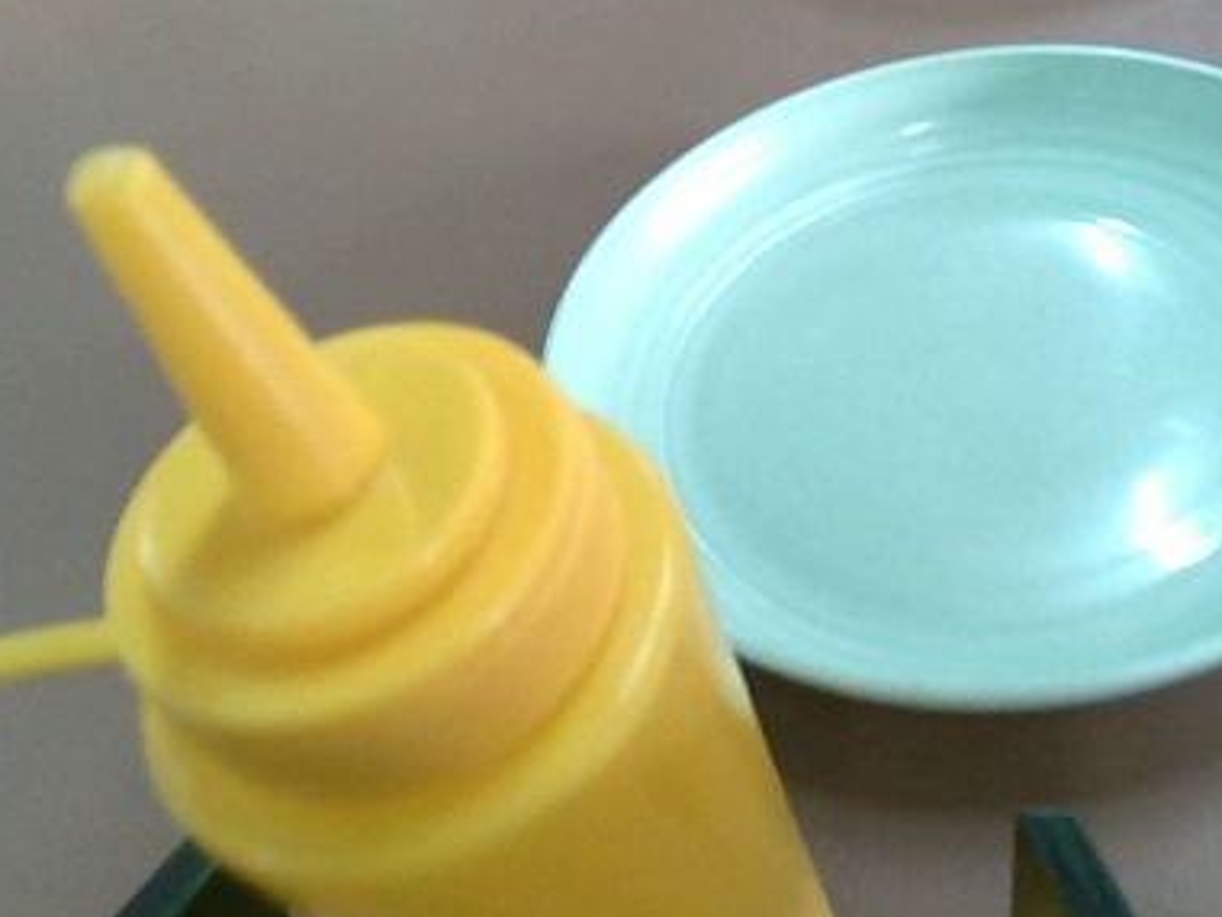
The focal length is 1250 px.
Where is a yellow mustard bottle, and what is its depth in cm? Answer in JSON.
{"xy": [448, 709], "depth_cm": 8.3}
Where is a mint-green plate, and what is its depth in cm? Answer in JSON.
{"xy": [1040, 371], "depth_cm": 28.4}
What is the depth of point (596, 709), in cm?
9.1
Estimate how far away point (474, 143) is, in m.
0.412
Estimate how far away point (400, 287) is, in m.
0.364
